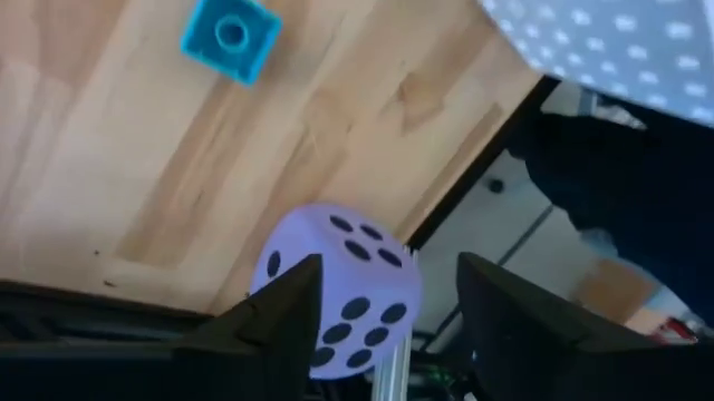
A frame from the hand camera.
In this photo, which edge of the purple die at (340, 291) faces toward the teal block at (231, 36): right or left?
left

Which way in the image would the teal block at (231, 36) need to slide to cover the purple die at (340, 291), right or left?
right

